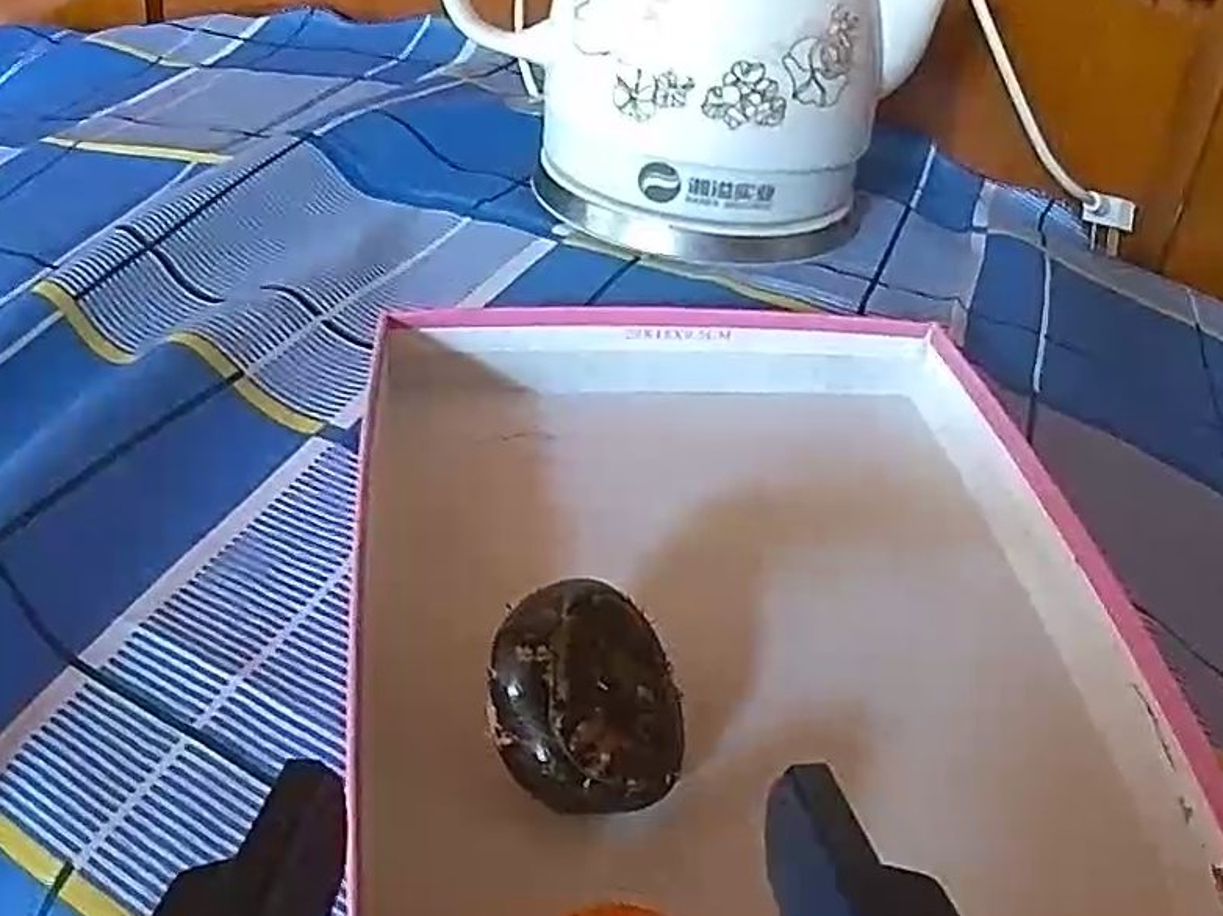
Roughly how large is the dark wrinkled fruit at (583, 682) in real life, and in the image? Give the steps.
Actual size ≈ 4.7 cm
Edges: (575, 578), (595, 814)
Apparent size = √((595 - 575)² + (814 - 578)²) = 237 px
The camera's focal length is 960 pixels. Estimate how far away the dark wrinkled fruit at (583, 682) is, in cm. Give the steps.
Distance from the camera = focal length · actual size / apparent size = 960 · 4.7 / 237 = 19.0 cm
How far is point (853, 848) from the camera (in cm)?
9.8
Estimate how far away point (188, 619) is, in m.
0.231
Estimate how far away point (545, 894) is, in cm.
18.3
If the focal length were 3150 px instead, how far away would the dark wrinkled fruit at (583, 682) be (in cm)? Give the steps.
Distance from the camera = focal length · actual size / apparent size = 3150 · 4.7 / 237 = 62.5 cm
